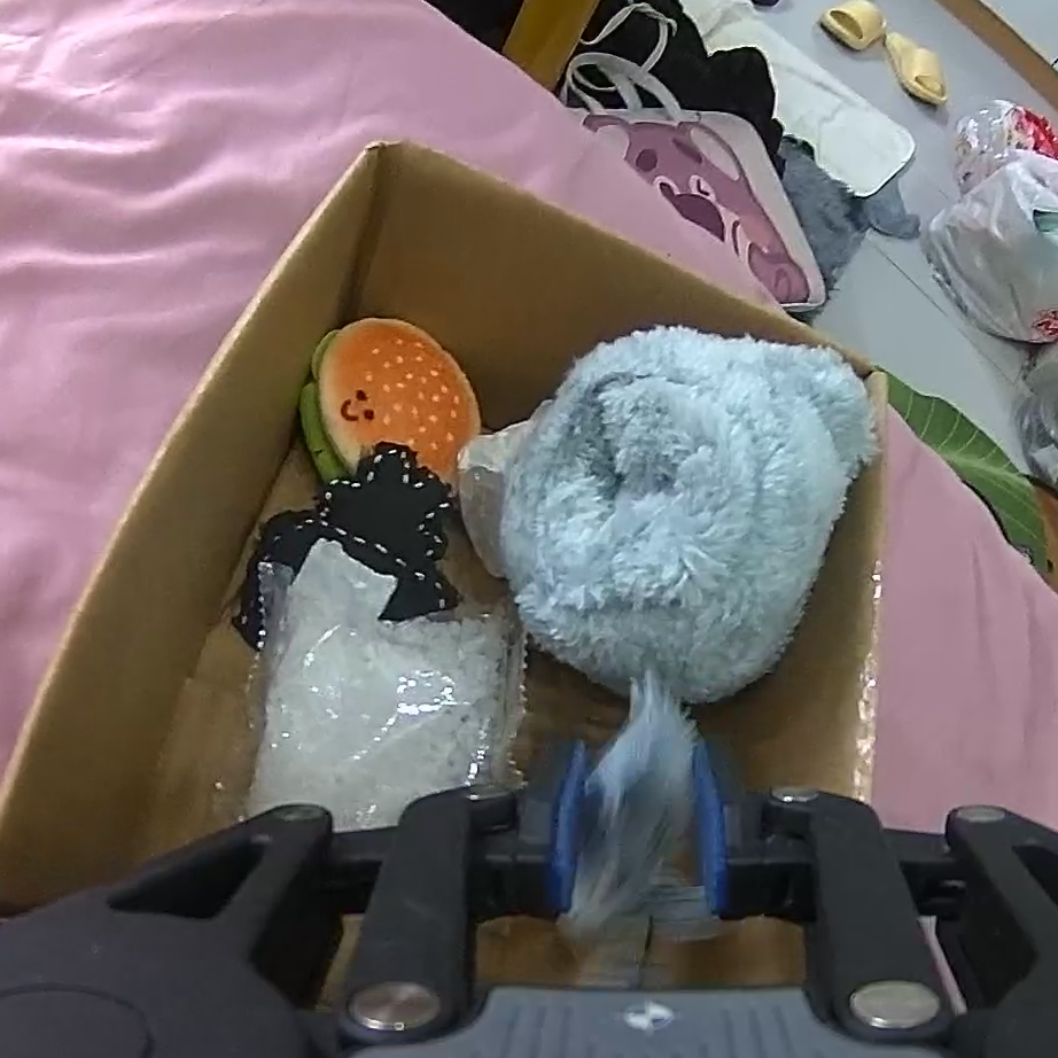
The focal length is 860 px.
deeper object, the cardboard box seen at 116,568 vs the black ribbon bow seen at 380,534: The black ribbon bow
the fluffy blue plush seen at 678,511 span across: 0.075 meters
the fluffy blue plush seen at 678,511-the small burger plush seen at 397,402 closer to camera: The fluffy blue plush
